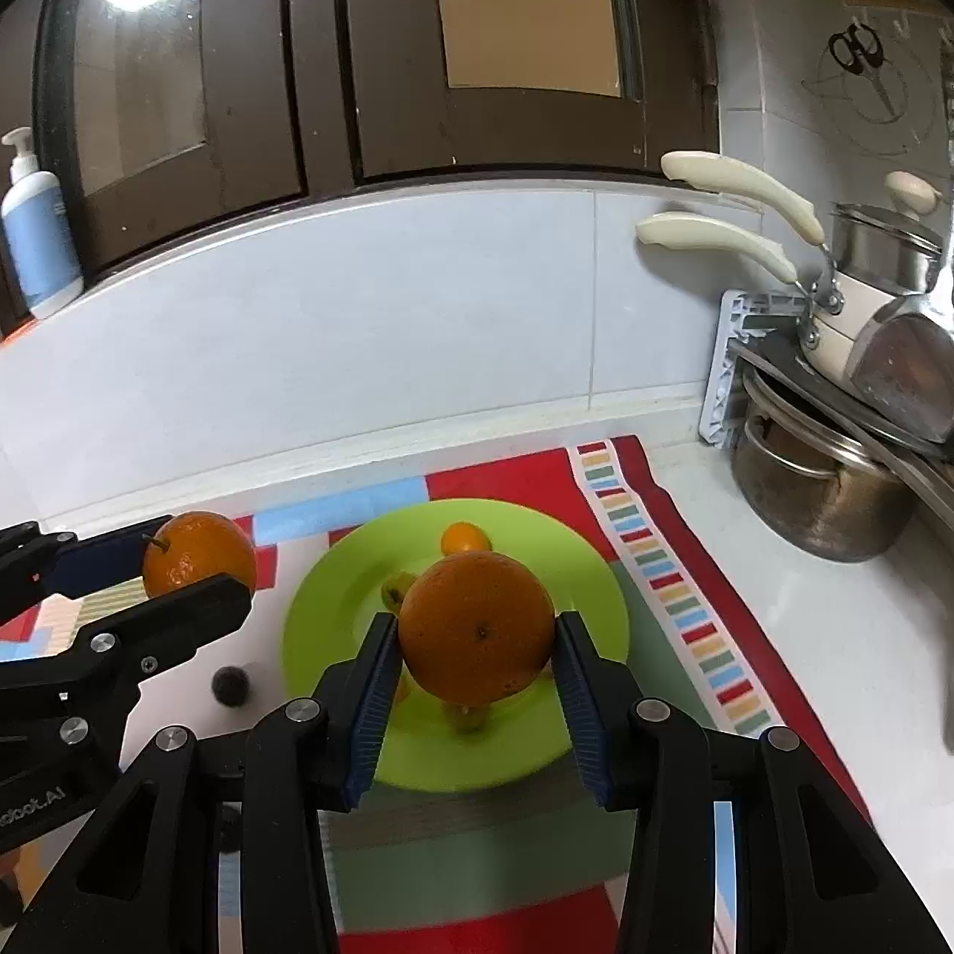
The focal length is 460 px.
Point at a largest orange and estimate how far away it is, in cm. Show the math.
Location: (475, 618)
Edge pixels: (398, 628), (553, 628)
Apparent size = 553 - 398 = 155 px
Real size: about 3.8 cm
Depth = focal length * real size / apparent size = 460 * 3.8 / 155 = 11.3 cm
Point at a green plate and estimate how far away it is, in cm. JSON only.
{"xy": [426, 755], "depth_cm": 21.3}
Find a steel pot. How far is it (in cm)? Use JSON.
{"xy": [812, 481], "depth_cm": 27.6}
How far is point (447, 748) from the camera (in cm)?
21.7
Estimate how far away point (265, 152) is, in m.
0.26
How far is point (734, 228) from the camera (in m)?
0.25
